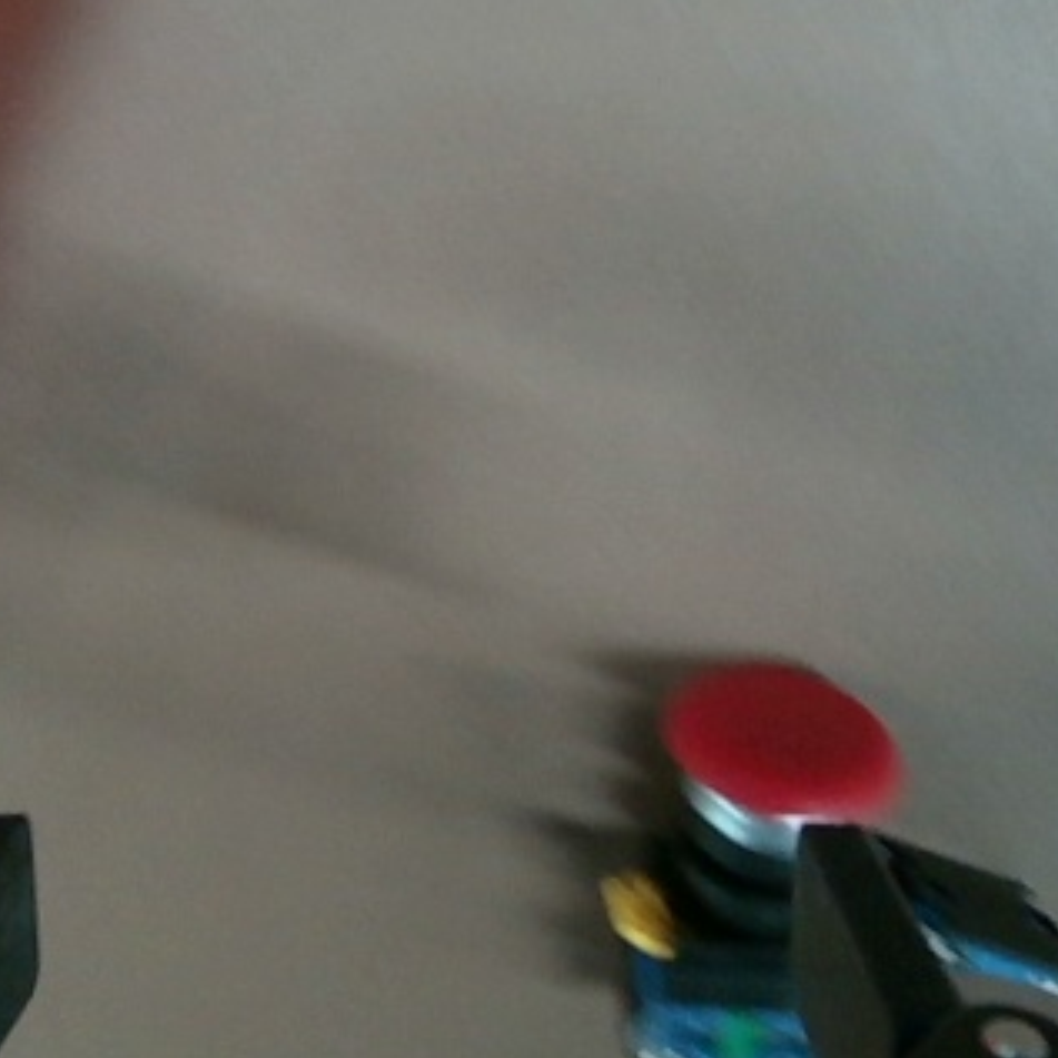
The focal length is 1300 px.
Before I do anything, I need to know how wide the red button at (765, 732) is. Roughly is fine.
Maybe 4 centimetres.
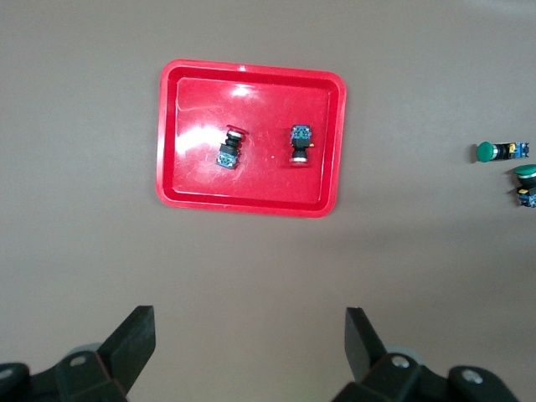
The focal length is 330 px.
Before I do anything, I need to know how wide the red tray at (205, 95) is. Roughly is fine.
Maybe 33 centimetres.
